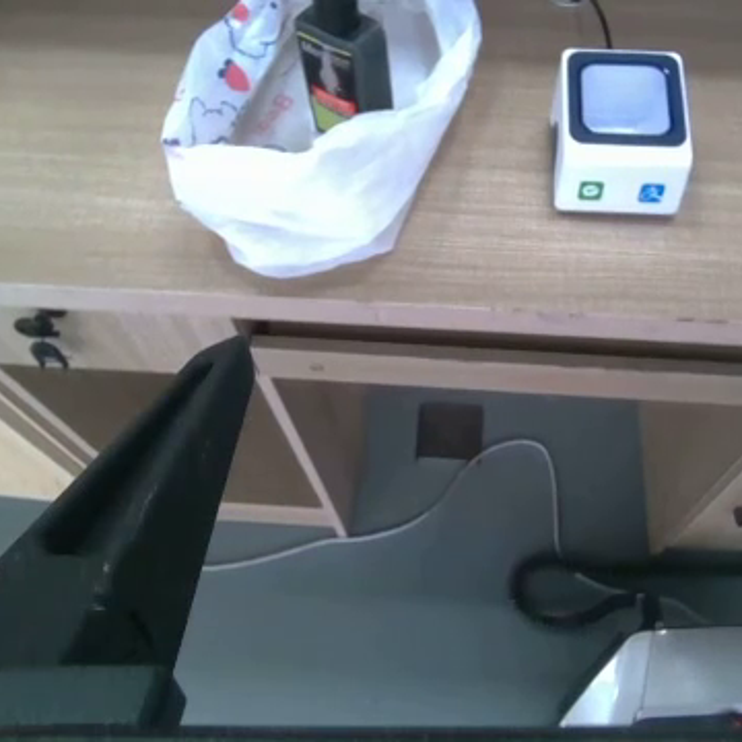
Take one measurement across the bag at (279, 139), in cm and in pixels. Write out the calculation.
Real span ≈ 19.2 cm
Edges: (163, 139), (440, 139)
Apparent span = 440 - 163 = 277 px
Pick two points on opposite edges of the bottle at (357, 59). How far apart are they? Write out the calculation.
Real span ≈ 6.6 cm
Edges: (304, 69), (387, 54)
Apparent span = √((387 - 304)² + (69 - 54)²) = 84 px
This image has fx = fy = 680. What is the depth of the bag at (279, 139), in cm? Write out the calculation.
Depth = focal length × real span / apparent span = 680 × 19.2 / 277 = 47.1 cm
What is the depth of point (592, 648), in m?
1.049
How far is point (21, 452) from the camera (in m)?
0.927
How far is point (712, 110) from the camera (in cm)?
58.9
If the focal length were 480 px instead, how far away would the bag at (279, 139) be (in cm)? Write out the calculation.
Depth = focal length × real span / apparent span = 480 × 19.2 / 277 = 33.3 cm
